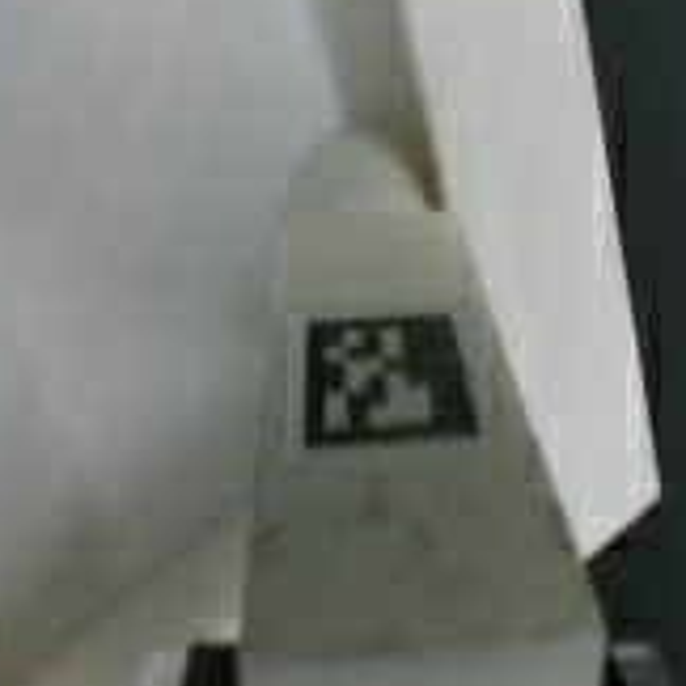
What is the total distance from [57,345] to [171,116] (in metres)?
0.039

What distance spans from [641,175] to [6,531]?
15.3 centimetres

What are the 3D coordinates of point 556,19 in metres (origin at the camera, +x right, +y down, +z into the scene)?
(0.036, -0.031, 0.112)

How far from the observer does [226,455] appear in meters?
0.157

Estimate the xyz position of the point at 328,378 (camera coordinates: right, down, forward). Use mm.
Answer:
(-2, 3, 88)

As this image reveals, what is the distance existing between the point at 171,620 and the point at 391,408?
3.22 inches

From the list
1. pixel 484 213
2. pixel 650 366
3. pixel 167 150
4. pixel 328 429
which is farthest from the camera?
pixel 650 366

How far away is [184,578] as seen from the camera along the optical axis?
0.506ft

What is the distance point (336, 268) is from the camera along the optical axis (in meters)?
0.107

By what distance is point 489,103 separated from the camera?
4.54 inches

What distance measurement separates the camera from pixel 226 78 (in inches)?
5.43

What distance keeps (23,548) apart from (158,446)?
3.5 centimetres

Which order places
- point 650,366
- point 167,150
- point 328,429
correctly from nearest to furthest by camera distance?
point 328,429 → point 167,150 → point 650,366

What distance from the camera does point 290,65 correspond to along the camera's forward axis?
13.8cm

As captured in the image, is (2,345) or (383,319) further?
(2,345)

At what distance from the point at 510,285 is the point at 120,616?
0.100 m

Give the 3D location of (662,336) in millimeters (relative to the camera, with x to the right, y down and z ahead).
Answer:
(77, -1, 159)

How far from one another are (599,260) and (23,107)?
4.50 inches

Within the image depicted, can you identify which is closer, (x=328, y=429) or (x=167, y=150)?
(x=328, y=429)

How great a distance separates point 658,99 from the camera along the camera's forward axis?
0.479 feet

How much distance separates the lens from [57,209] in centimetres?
14.2

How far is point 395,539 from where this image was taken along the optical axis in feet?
0.229

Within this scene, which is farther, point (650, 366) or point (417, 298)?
point (650, 366)
